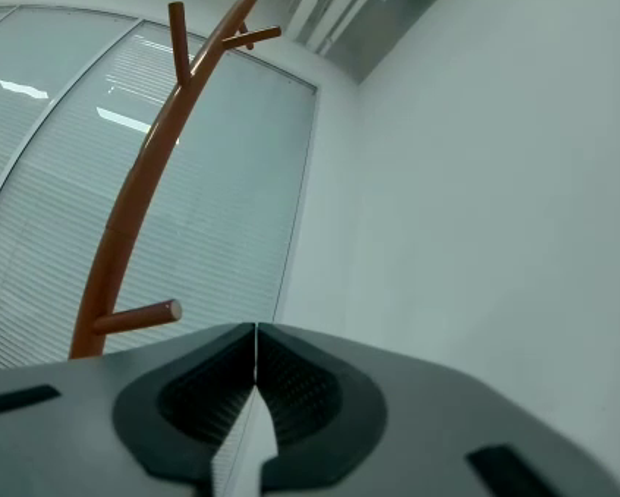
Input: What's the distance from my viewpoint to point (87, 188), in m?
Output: 0.388 m
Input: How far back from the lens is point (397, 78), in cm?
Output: 76.8 cm
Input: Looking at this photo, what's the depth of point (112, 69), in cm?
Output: 39.9 cm
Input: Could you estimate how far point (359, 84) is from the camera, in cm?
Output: 102.1 cm
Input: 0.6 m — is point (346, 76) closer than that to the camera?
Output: no
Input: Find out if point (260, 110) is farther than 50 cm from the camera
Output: yes
